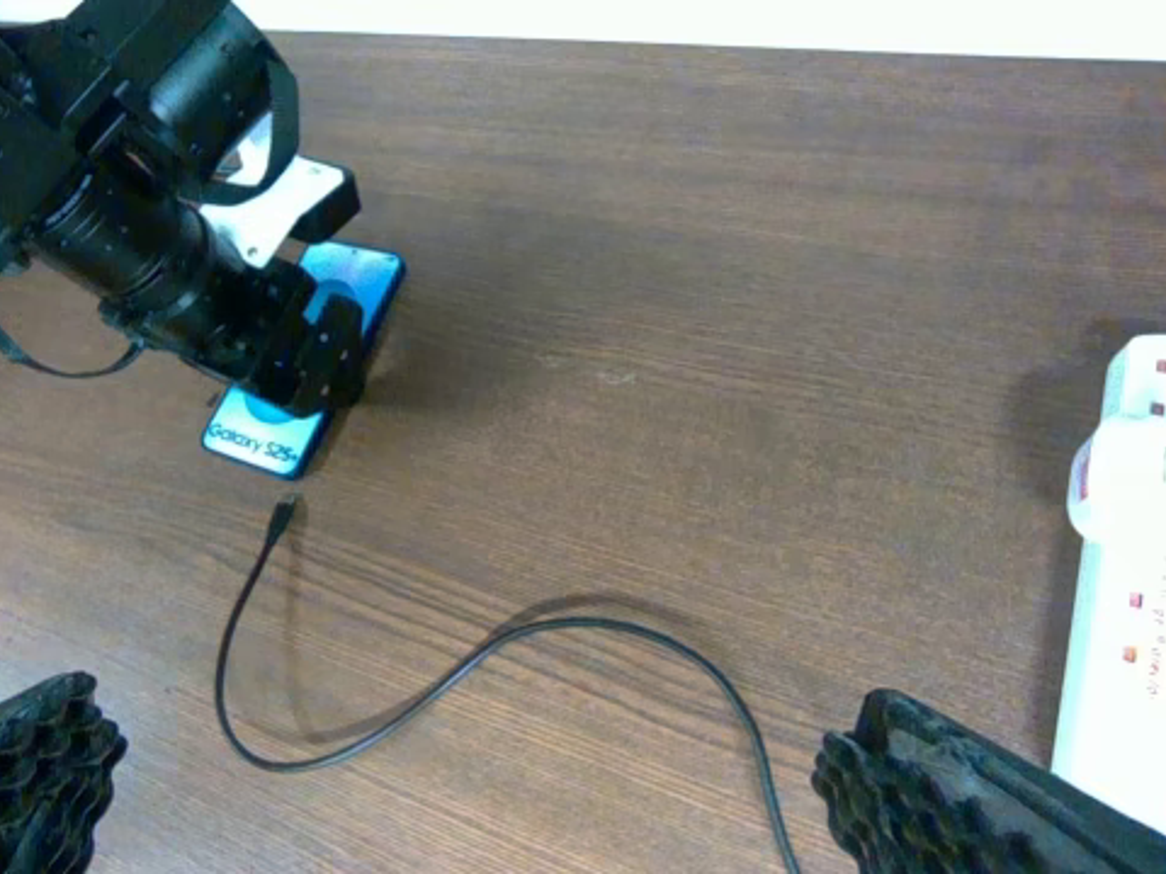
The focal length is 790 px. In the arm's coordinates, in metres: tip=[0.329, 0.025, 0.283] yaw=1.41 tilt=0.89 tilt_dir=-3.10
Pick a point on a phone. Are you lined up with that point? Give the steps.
Phone: pixel (253, 435)
Where the gripper would land if lowered vertically: (638, 786)
Error right in the image ≈ -0.212 m
Error up in the image ≈ 0.191 m
Image right, in the arm's axes = (cos(yaw), sin(yaw)) = (cos(1.41), sin(1.41)) = (0.160, 0.987)
Image up, in the arm's axes = (-sin(yaw), cos(yaw)) = (-0.987, 0.160)
Move = error right * image right + error up * image up = -0.212 * (0.160, 0.987) + 0.191 * (-0.987, 0.160) = (-0.222, -0.179) m
New position = tip + move = (0.329, 0.025) + (-0.222, -0.179) = (0.107, -0.154) m
Distance to move = sqrt((-0.222)^2 + (-0.179)^2) = 0.285 m
Lined up (within 0.02 m)? 0.285 >= 0.02, so no
